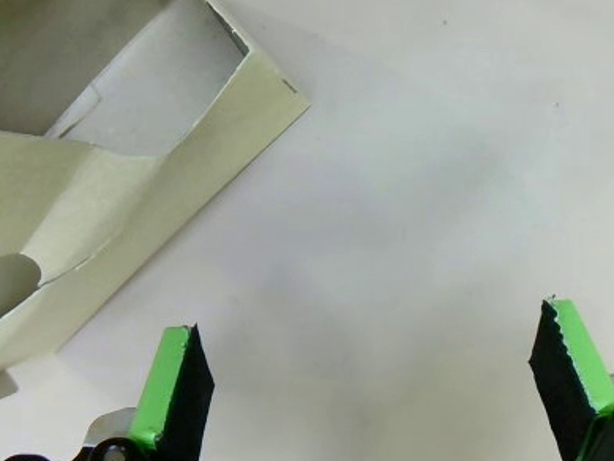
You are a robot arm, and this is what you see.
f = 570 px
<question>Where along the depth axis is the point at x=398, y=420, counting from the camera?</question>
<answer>23.6 cm.</answer>
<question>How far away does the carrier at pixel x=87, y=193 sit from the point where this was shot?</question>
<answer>15.6 cm.</answer>
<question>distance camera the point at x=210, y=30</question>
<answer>24.9 cm.</answer>
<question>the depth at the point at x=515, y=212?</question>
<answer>22.5 cm.</answer>
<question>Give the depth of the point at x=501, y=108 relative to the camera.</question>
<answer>22.5 cm.</answer>
